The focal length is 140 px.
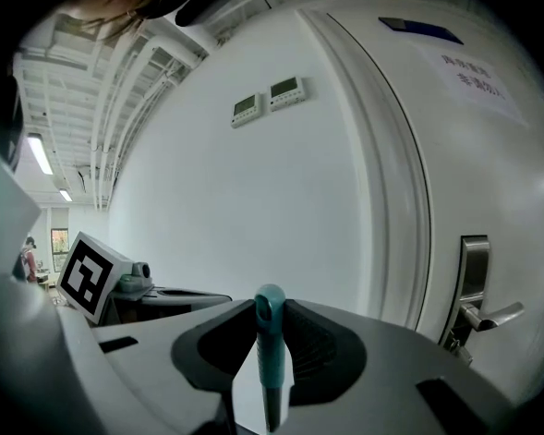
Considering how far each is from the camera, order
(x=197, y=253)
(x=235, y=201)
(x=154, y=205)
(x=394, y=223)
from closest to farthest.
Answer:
(x=394, y=223), (x=235, y=201), (x=197, y=253), (x=154, y=205)

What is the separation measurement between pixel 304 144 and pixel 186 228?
1.399 feet

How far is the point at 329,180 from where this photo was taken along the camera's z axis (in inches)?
9.08

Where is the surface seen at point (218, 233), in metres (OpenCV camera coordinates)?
(-0.139, 0.040, 0.346)

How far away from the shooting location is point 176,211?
45.7 centimetres

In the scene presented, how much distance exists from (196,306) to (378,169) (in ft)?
0.942

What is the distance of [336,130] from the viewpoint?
22.6 cm

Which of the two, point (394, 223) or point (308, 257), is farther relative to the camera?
point (308, 257)

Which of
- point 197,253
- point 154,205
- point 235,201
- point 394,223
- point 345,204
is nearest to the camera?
point 394,223

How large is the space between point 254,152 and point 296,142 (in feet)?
0.334

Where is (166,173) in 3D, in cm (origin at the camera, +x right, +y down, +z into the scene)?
(-47.3, -20.6, 53.1)

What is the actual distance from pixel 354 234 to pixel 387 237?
0.054 metres

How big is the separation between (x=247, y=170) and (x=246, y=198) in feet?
0.215

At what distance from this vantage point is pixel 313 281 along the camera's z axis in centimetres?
23.1

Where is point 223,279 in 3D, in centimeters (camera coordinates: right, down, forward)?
(-12.6, 16.0, 33.0)

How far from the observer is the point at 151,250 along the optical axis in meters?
0.588

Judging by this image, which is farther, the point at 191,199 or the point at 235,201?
the point at 191,199

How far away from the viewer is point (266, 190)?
28.7 cm

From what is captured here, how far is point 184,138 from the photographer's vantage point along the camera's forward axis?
18.92 inches

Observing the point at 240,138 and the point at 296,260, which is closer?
the point at 296,260

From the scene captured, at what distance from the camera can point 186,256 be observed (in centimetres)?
41.7

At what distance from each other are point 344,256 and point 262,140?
0.293 meters

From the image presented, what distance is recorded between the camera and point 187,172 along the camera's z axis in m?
0.438
